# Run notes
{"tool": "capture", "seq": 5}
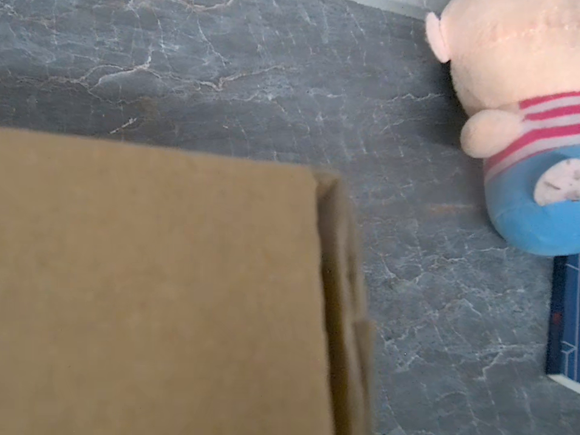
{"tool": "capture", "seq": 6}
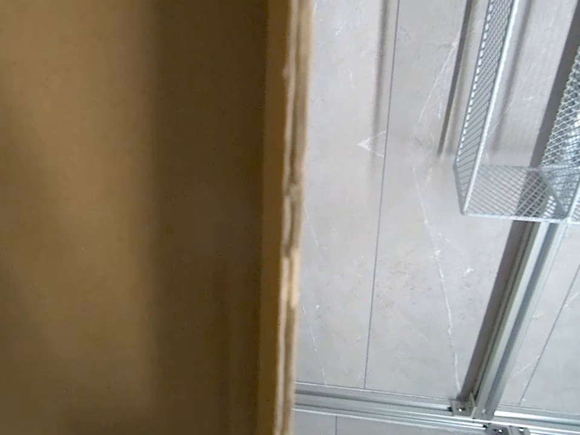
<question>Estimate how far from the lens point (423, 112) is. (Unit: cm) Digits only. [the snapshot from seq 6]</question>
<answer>46.6</answer>
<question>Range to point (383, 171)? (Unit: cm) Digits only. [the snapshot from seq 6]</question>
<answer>50.6</answer>
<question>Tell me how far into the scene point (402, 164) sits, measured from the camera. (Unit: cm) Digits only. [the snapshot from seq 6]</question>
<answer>49.9</answer>
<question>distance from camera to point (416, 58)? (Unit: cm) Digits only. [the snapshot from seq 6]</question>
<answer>44.0</answer>
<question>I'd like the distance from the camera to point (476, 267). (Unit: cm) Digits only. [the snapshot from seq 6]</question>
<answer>56.1</answer>
